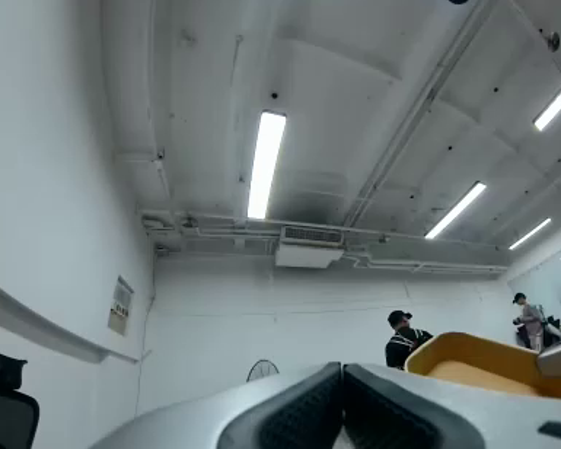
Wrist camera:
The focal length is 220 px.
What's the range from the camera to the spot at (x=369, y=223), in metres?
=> 3.772 m
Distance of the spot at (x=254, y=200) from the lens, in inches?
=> 90.9 in
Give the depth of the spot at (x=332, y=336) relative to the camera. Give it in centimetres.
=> 298.5 cm
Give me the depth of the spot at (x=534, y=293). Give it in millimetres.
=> 3080 mm
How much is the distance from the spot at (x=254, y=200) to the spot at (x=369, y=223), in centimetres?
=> 237.3 cm
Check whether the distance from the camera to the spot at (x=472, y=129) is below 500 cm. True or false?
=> true
